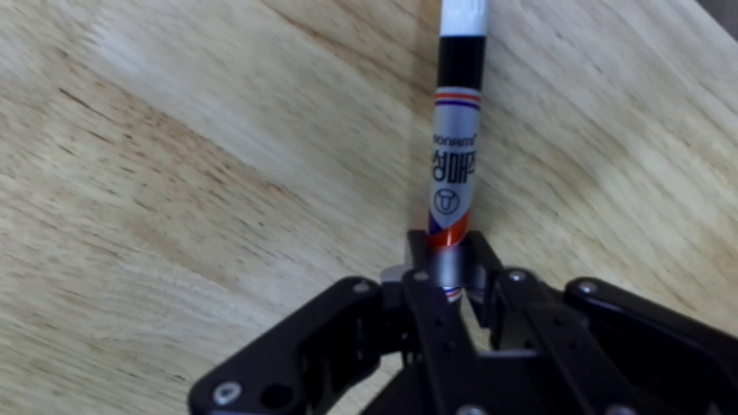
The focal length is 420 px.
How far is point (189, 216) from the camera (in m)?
0.16
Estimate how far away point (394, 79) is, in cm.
15.2
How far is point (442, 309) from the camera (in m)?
0.10
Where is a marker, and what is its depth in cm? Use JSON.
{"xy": [454, 165], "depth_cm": 14.3}
